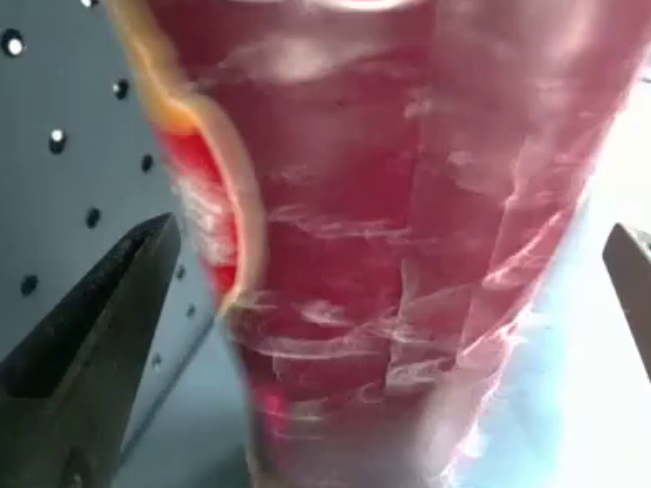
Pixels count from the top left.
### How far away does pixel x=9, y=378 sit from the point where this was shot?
about 8.0 cm

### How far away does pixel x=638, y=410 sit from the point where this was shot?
about 21.0 cm

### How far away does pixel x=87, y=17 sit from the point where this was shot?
about 13.1 cm

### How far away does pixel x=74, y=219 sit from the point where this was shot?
about 14.4 cm

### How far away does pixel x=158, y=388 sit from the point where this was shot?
about 20.4 cm

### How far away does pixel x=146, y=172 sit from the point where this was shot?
about 16.8 cm

